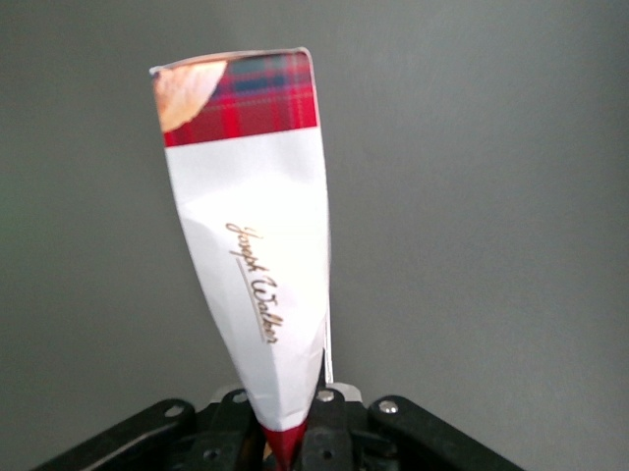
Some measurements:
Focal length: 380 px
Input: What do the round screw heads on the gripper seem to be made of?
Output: Shiny metal
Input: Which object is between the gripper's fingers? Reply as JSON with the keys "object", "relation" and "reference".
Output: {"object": "white packet with a red tartan end", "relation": "between", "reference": "gripper fingers"}
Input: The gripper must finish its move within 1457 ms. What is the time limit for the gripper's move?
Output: 1457 ms
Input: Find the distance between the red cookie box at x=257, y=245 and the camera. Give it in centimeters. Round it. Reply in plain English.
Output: In this image, the depth of the red cookie box at x=257, y=245 is roughly 10 centimetres.
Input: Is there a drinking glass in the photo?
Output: No, there is no drinking glass in view.
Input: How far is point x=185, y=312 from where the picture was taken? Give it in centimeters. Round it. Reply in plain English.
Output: From the lens, point x=185, y=312 is about 39 centimetres away.
